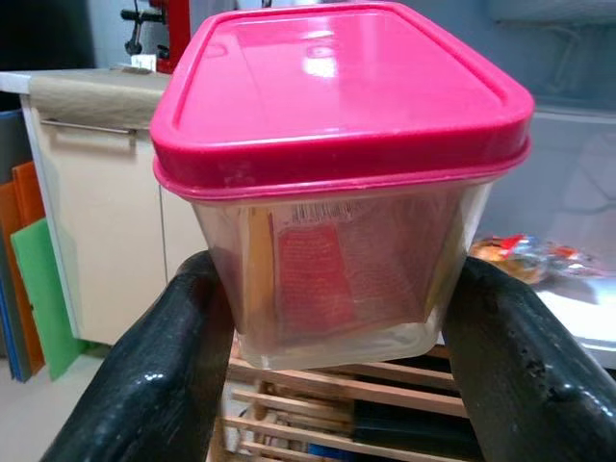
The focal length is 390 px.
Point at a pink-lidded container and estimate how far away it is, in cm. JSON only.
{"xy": [337, 173], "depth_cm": 6.0}
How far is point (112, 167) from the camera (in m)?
0.877
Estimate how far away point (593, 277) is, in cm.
47.0
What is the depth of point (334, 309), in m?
0.090
